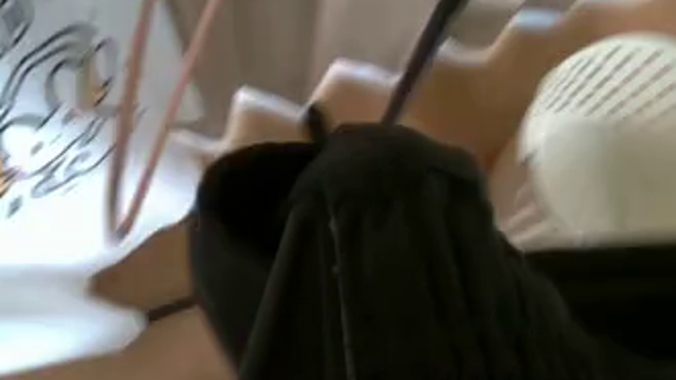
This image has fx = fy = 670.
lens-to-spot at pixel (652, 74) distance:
45.4 inches
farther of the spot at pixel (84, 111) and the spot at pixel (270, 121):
the spot at pixel (270, 121)
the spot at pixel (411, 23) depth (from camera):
44.7 inches
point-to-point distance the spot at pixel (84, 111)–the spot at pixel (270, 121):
30.4 inches
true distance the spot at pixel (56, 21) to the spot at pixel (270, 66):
27.8 inches
